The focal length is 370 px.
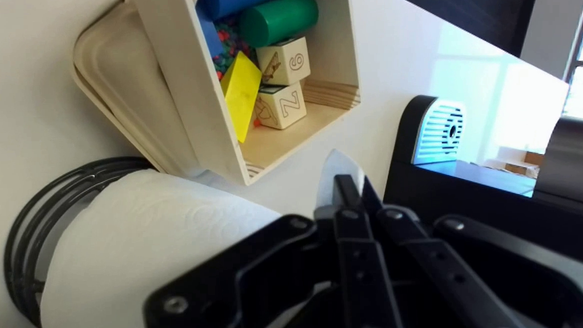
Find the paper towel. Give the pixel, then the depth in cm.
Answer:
(329, 181), 17.1 cm

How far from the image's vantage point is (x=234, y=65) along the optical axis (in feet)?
0.890

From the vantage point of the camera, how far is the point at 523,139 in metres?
1.326

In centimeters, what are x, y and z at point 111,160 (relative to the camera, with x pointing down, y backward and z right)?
(-0.3, -30.6, -15.1)

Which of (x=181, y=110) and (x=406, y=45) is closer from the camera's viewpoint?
(x=181, y=110)

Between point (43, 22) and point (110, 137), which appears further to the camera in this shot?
point (110, 137)

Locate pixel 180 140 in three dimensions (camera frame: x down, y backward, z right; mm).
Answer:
(-18, -276, -84)

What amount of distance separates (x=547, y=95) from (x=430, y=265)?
1.645 meters

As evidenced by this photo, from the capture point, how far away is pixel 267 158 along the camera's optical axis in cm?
26.5

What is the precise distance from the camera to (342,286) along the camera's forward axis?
0.086 meters

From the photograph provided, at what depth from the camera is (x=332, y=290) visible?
95mm

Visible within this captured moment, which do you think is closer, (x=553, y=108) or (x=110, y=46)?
(x=110, y=46)

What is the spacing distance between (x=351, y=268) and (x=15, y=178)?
0.901 ft

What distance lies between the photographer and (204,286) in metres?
0.091

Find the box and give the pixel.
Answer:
(193, 96)

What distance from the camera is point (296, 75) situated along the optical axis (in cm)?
29.3

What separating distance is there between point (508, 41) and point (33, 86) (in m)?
3.984

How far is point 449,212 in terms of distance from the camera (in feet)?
1.941

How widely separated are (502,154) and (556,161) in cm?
66.6
